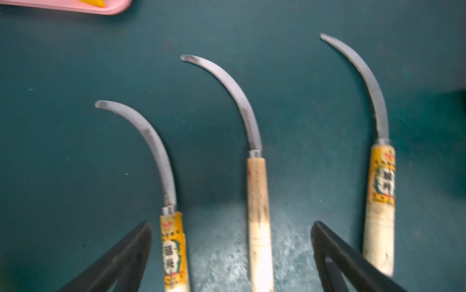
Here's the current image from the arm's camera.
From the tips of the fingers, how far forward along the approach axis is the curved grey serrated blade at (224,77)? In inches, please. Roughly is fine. about 7 in
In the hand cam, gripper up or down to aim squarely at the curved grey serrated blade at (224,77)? up
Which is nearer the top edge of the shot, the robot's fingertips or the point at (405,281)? the robot's fingertips
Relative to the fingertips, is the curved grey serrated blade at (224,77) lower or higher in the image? higher
